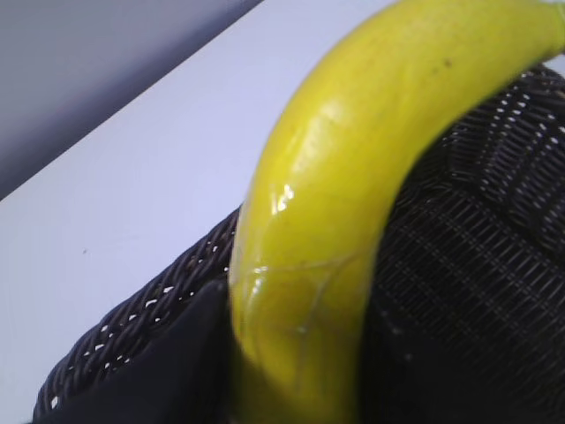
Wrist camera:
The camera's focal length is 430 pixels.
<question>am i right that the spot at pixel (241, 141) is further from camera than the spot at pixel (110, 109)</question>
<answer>no</answer>
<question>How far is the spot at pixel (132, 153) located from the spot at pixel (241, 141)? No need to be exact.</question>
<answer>9 cm</answer>
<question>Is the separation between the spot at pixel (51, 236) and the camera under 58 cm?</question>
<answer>yes</answer>
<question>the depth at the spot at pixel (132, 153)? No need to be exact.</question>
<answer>35 cm</answer>
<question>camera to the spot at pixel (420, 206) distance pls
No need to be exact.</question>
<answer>28 cm</answer>
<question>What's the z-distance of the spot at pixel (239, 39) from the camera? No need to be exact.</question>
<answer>37 cm</answer>
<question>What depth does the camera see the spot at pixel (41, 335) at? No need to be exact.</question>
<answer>32 cm</answer>
